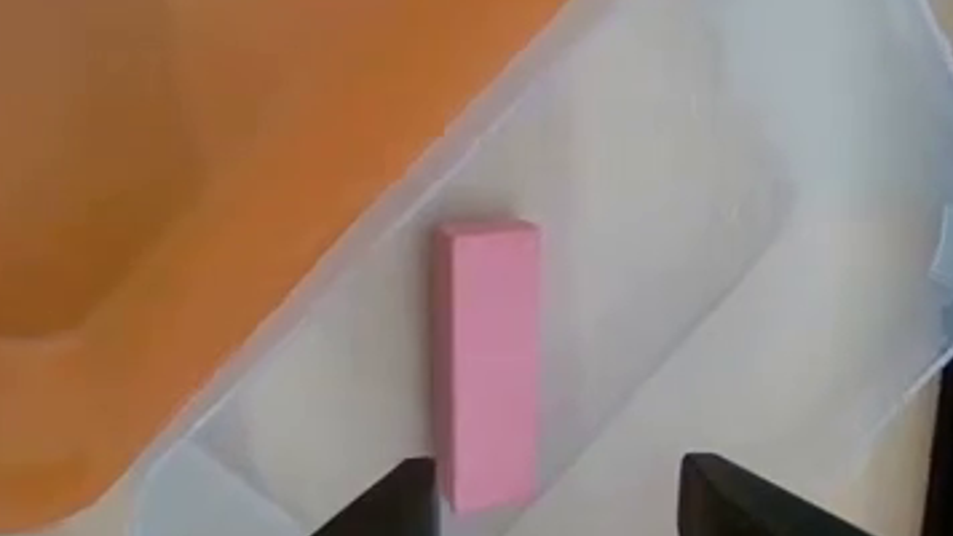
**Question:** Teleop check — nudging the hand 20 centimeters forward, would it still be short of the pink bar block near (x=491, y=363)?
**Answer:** no

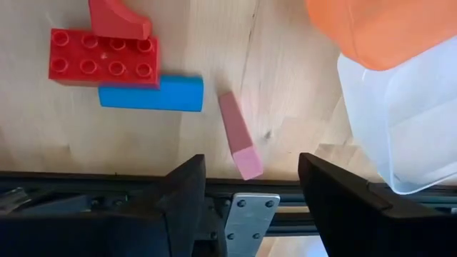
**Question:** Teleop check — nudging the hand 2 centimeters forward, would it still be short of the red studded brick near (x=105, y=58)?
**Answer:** yes

